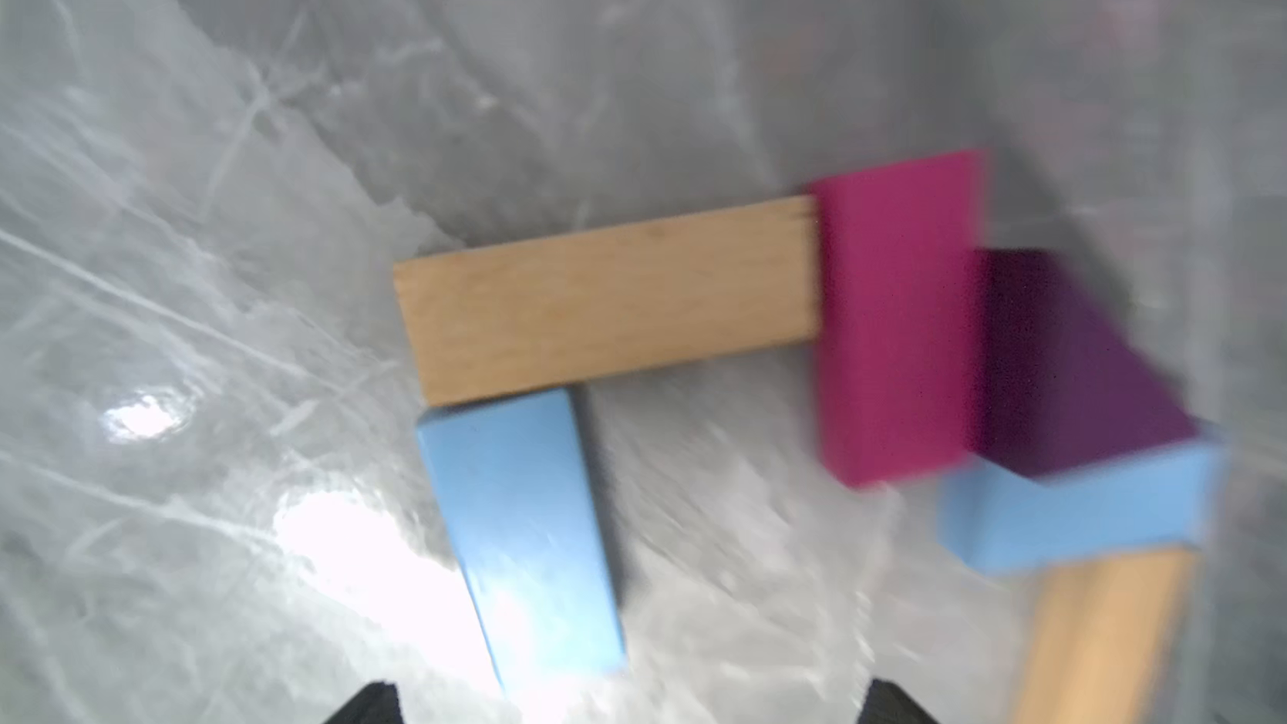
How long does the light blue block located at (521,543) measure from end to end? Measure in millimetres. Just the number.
62

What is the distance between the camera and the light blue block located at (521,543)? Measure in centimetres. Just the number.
10.6

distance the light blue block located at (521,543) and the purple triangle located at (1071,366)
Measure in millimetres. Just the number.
112

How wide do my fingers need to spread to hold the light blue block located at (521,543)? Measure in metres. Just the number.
0.030

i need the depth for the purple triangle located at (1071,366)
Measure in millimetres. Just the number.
98

